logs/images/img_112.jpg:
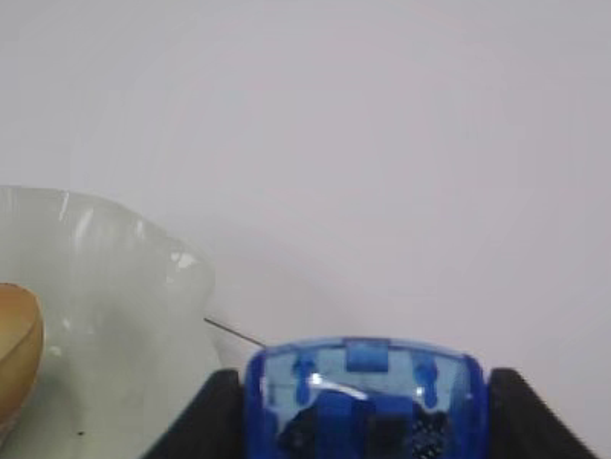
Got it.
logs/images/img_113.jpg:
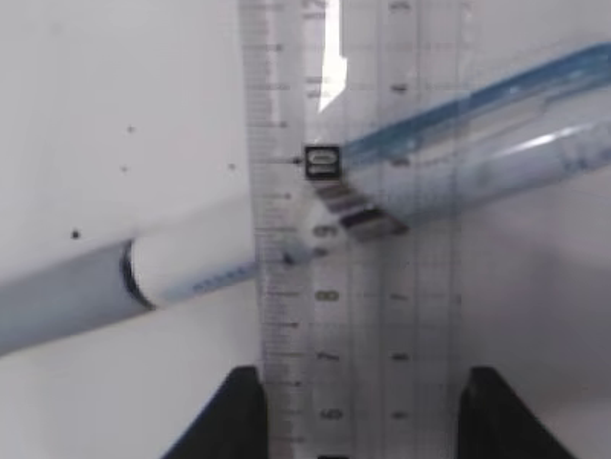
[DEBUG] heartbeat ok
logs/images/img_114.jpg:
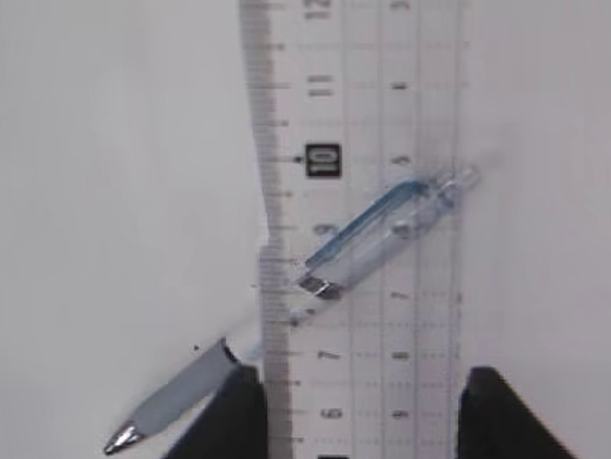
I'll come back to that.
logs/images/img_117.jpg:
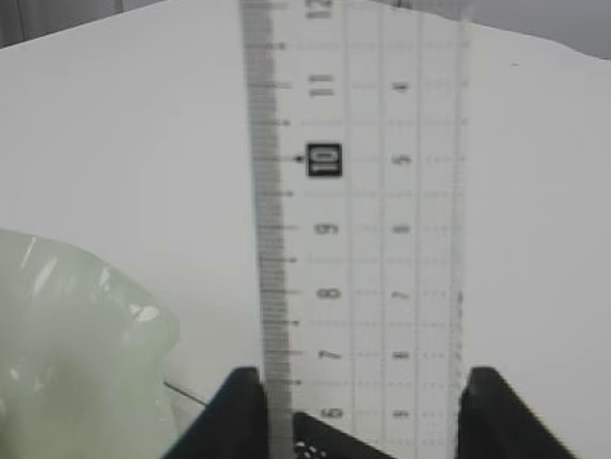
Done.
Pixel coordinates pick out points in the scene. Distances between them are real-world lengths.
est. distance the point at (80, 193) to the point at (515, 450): 44.1 cm
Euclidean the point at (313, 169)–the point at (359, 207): 0.9 cm
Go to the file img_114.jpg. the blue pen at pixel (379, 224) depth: 11.4 cm
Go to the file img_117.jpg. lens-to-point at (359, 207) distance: 11.1 cm
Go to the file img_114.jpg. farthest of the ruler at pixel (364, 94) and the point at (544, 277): the point at (544, 277)
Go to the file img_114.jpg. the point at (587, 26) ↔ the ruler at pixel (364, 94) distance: 14.0 cm
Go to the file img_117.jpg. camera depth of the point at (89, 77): 67.0 cm
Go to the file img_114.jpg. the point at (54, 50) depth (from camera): 24.9 cm
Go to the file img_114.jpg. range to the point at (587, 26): 22.0 cm
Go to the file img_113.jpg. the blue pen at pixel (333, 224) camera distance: 11.4 cm
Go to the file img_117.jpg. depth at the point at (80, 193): 49.3 cm
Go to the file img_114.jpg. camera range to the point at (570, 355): 23.1 cm
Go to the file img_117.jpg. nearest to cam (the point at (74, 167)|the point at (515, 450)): the point at (515, 450)
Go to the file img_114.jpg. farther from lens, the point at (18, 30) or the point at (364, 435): the point at (18, 30)
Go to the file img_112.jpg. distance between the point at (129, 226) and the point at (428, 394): 25.5 cm
